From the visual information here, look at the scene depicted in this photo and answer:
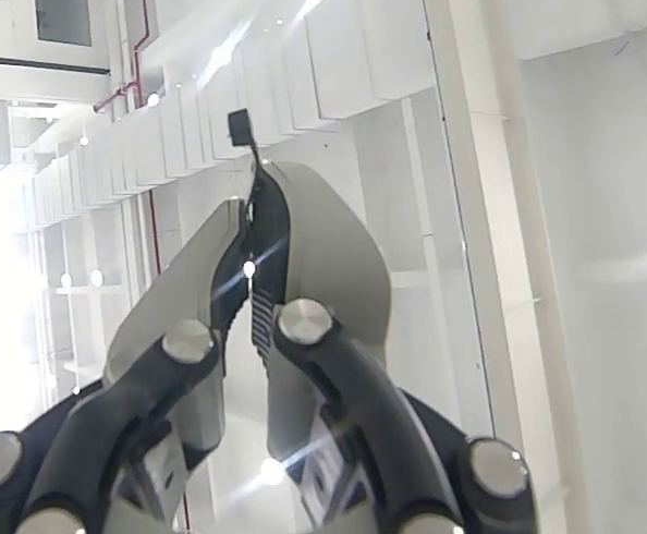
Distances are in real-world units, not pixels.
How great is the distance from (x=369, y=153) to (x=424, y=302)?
46.10 inches

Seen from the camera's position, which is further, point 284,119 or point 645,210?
point 284,119

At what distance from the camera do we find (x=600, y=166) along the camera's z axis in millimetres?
3537

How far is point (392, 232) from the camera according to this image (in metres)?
4.098

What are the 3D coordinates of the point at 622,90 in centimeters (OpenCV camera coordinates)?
(183.2, -108.5, 337.9)

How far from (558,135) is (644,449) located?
2065mm

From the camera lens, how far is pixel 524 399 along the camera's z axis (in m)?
3.482

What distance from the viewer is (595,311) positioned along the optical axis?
12.291 ft

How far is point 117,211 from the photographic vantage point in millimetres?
5789

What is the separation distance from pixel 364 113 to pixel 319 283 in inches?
162.20

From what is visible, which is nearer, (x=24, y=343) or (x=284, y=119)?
(x=284, y=119)

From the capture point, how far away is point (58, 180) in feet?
19.789

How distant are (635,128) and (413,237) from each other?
4.885ft

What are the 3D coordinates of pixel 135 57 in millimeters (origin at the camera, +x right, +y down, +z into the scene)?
(-2023, -2355, 5417)

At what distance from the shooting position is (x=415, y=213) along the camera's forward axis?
3964 millimetres

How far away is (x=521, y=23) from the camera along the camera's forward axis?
3526mm

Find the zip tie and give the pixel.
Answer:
[240,126]

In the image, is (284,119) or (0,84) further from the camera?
(0,84)
